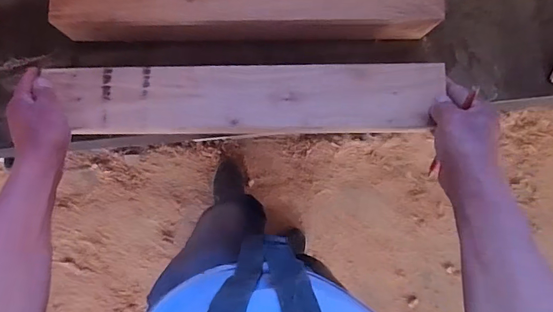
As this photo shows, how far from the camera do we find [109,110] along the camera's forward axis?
1.596 ft

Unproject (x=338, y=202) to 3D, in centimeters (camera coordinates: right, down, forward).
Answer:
(19.7, 14.9, 138.1)

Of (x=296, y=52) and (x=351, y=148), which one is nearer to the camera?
(x=296, y=52)

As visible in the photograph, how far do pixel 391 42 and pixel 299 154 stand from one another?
0.81m

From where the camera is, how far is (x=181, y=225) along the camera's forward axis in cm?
135.4

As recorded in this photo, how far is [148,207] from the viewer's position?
134.9 cm

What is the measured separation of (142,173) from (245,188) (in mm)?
354

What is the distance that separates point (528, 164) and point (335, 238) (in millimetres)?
656

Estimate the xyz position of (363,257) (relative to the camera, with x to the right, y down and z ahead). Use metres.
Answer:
(0.271, 0.322, 1.376)

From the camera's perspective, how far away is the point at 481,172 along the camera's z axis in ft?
1.35

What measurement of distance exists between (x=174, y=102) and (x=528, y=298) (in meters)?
0.40

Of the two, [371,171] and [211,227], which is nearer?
[211,227]

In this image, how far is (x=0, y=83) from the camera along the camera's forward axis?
1.848ft

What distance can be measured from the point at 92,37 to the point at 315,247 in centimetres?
102.2

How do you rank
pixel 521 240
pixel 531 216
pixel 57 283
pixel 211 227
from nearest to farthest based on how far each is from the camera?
1. pixel 521 240
2. pixel 211 227
3. pixel 57 283
4. pixel 531 216

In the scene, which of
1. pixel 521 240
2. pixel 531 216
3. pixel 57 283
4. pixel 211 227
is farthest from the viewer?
pixel 531 216

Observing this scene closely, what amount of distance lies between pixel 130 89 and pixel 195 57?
144 millimetres

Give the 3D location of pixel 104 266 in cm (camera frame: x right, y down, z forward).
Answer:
(-56.5, 35.8, 131.0)

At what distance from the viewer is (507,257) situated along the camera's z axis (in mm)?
372

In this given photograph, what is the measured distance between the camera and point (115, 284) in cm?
133.5

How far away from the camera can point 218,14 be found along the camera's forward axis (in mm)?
495

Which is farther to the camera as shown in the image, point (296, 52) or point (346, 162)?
point (346, 162)

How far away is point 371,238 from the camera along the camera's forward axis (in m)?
1.39
